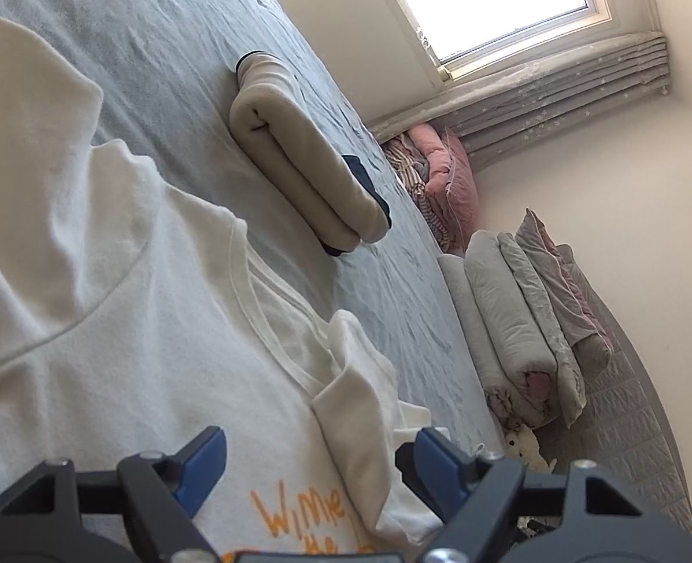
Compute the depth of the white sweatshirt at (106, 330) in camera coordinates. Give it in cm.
13.0 cm
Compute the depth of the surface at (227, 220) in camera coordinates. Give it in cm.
23.5 cm
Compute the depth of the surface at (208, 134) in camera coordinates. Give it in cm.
28.0 cm
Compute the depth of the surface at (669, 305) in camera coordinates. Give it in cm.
164.1 cm
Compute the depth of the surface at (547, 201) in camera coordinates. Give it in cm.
239.0 cm
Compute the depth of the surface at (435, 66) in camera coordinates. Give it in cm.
233.6 cm
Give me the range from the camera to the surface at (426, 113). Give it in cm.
236.9 cm
